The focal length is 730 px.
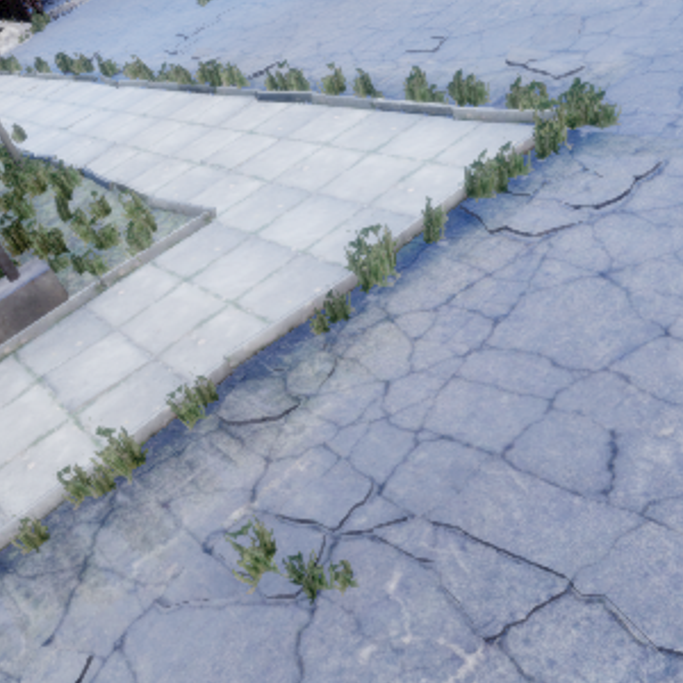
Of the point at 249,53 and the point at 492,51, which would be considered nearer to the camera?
the point at 492,51

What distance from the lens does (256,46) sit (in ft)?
52.0

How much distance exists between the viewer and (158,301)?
8.20 meters

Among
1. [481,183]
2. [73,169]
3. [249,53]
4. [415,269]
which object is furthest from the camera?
[249,53]

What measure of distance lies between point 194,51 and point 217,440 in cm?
1401

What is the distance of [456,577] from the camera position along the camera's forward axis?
4271 millimetres

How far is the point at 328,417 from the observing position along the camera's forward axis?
5778 millimetres

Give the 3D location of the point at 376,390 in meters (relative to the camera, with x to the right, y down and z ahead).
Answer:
(0.26, 0.41, 5.87)

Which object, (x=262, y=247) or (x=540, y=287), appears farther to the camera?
(x=262, y=247)

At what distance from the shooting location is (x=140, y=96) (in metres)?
15.8

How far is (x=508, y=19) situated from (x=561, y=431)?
895 centimetres

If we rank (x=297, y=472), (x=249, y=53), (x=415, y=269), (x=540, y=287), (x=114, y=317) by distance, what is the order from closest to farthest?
(x=297, y=472)
(x=540, y=287)
(x=415, y=269)
(x=114, y=317)
(x=249, y=53)

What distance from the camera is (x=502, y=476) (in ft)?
15.7

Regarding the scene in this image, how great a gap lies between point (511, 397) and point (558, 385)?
34 cm

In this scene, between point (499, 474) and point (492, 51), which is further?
point (492, 51)

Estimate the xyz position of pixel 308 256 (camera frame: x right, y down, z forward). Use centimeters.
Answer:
(-39, -90, 796)

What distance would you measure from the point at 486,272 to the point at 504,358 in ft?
4.07

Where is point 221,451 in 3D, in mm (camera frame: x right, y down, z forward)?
(-989, 912, 5825)

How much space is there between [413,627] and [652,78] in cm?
717

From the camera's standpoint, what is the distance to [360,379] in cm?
604

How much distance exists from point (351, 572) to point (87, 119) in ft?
46.1

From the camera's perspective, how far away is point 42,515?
5787 millimetres

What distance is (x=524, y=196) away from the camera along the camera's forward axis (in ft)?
24.8
